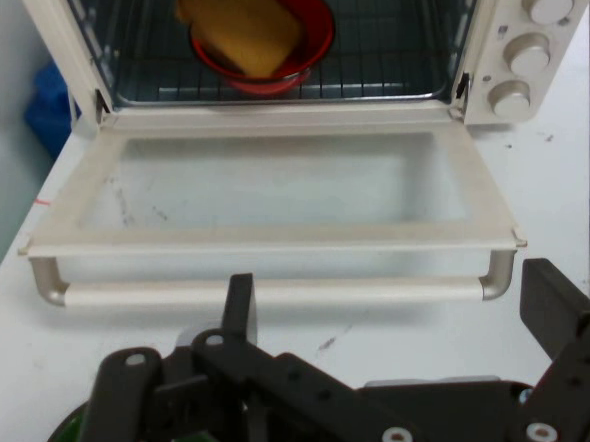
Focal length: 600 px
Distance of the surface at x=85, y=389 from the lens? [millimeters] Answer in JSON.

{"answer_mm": 554}

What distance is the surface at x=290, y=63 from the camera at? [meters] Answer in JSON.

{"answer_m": 0.694}

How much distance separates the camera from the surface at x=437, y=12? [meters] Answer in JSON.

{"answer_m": 0.722}

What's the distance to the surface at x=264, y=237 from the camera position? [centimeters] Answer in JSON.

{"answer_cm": 49.8}

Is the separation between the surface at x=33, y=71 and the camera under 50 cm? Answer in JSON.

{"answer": false}

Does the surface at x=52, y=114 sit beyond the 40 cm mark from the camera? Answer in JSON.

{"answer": true}

